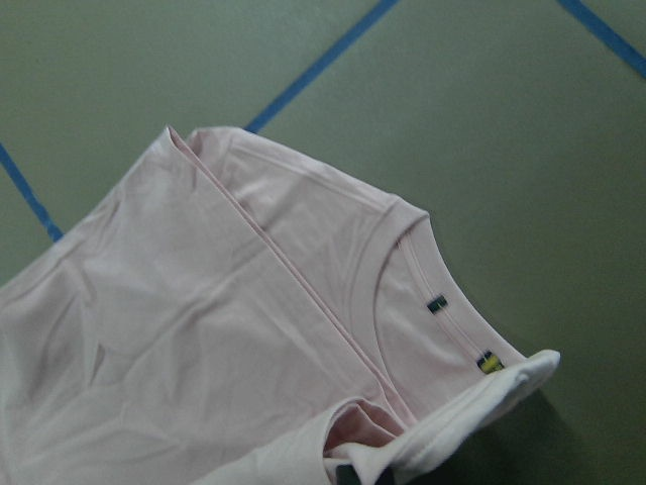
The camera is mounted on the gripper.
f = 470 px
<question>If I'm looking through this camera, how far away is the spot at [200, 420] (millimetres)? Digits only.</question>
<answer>333</answer>
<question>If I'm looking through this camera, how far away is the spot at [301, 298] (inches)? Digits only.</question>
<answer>12.9</answer>
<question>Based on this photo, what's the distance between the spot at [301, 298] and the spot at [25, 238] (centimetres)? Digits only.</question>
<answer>24.0</answer>
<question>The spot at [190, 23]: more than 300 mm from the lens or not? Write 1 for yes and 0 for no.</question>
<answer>1</answer>
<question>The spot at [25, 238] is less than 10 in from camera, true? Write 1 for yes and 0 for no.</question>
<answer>0</answer>
